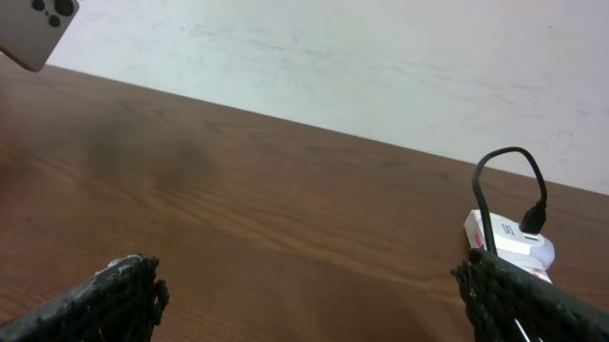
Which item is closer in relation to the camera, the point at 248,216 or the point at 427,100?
the point at 248,216

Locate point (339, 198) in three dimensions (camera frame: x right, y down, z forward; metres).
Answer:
(0.053, 0.040, 0.434)

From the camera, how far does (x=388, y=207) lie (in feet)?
1.400

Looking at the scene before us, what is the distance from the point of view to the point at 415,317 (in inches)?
11.16

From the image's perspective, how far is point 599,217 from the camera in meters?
0.463

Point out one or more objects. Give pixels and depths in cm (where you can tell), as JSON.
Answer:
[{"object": "phone", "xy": [34, 28], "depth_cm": 25.0}, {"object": "black lead", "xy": [480, 191]}]

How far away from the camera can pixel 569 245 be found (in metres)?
0.398

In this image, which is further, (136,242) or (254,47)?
(254,47)

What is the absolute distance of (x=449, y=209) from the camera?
1.437 feet

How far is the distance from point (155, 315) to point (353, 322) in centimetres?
22.0

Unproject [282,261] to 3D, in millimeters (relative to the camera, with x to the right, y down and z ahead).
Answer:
(-20, 97, 324)

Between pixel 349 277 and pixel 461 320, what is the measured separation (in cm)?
10.9

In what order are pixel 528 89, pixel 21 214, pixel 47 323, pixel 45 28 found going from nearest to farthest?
1. pixel 47 323
2. pixel 45 28
3. pixel 21 214
4. pixel 528 89

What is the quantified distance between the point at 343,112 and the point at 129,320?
1.903 feet

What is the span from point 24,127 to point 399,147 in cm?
65.7

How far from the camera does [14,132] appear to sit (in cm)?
48.9

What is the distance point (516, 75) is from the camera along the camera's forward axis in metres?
0.513

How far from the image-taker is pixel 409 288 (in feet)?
1.022
